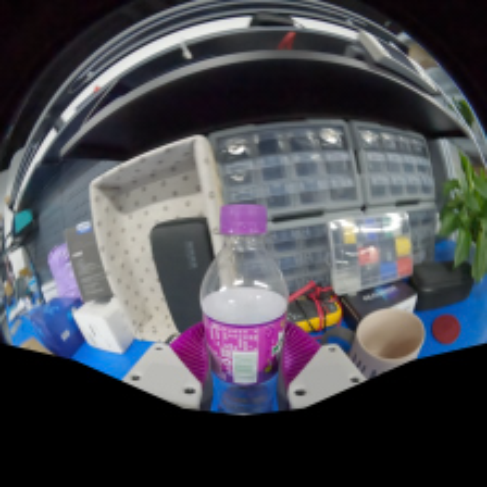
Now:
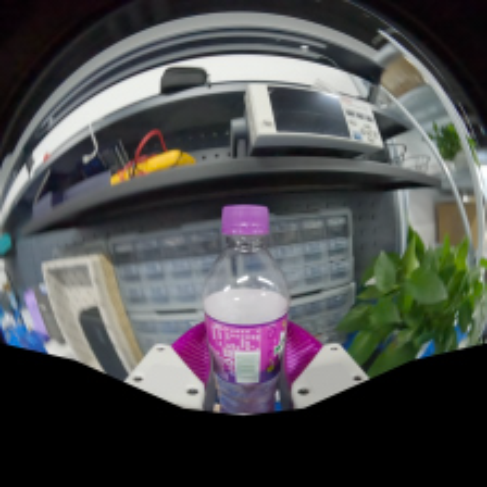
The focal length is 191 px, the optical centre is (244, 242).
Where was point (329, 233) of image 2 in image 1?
[416, 151]
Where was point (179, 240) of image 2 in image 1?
[305, 132]
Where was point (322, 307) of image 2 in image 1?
[419, 220]
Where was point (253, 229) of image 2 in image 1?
moved
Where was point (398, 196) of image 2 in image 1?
[441, 146]
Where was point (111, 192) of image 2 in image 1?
[265, 55]
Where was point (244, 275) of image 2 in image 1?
moved
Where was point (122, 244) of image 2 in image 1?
[232, 137]
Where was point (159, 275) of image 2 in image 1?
[282, 170]
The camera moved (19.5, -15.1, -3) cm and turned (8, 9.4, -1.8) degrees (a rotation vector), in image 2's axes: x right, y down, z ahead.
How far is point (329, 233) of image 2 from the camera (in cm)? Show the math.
Same point in image 1: (416, 151)
Lens distortion: too large to triangulate
Depth by eye ~ 38.8 cm
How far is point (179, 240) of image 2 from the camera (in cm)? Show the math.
Same point in image 1: (305, 132)
Lens distortion: too large to triangulate
Depth by eye ~ 36.5 cm
